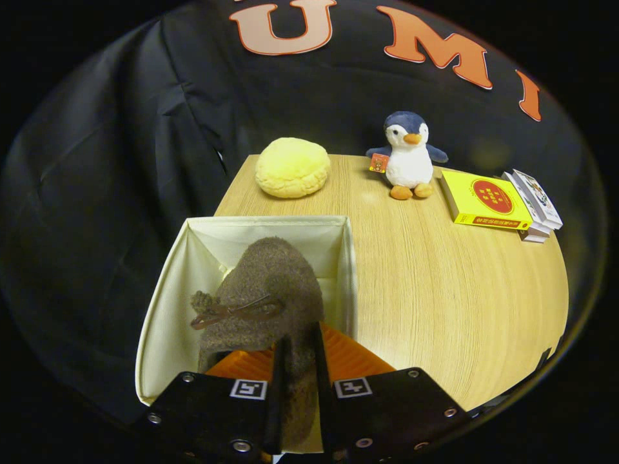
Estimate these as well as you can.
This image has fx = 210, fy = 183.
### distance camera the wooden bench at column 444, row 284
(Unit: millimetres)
Maybe 323 mm.

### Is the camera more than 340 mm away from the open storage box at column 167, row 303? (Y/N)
N.

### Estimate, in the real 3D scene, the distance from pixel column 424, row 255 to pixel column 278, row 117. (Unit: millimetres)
About 655 mm, straight-line.

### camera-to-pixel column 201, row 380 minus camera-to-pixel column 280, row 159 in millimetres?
That's about -353 mm.

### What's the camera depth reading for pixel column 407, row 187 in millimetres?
About 444 mm from the camera.

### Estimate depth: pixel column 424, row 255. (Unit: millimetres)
Around 367 mm.

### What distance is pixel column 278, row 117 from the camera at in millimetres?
Roughly 628 mm from the viewpoint.

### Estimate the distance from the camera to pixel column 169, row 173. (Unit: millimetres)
Roughly 653 mm.

